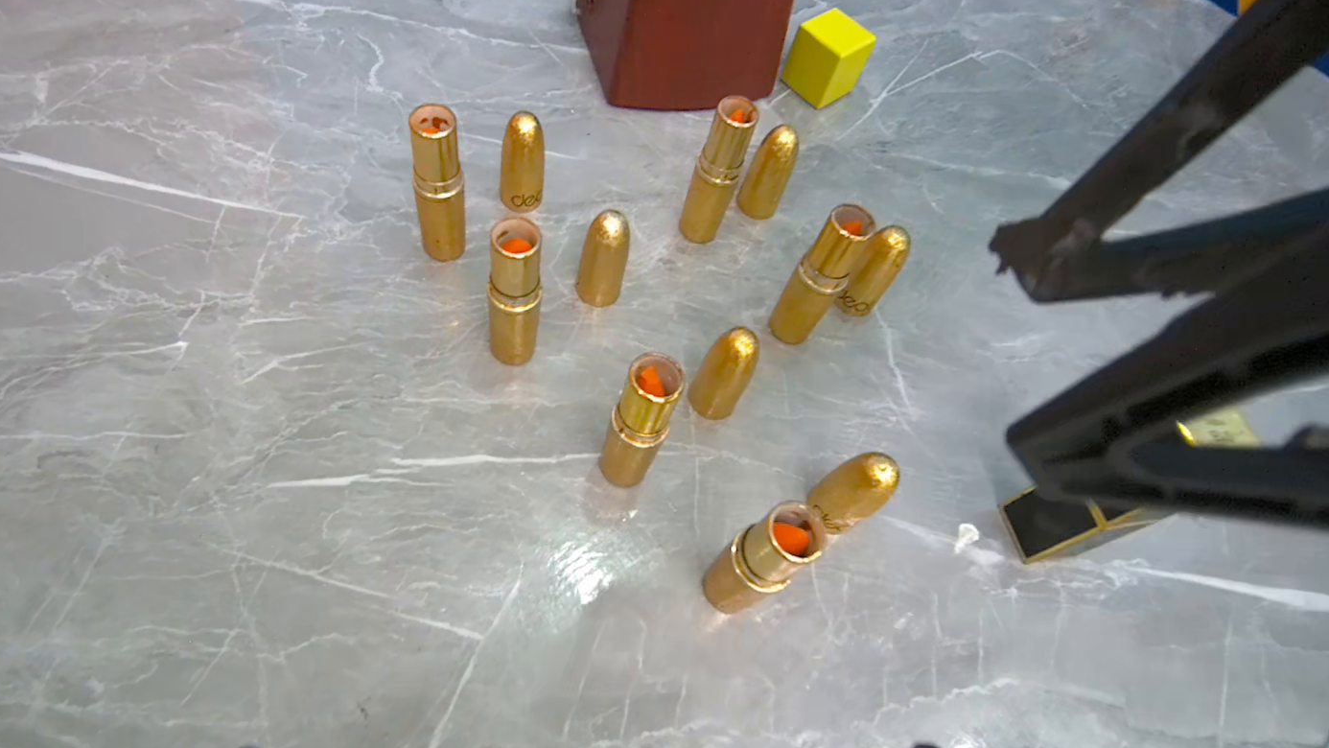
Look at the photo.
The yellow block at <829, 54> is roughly 3.9 cm across.
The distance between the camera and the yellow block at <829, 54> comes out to 32.6 cm.
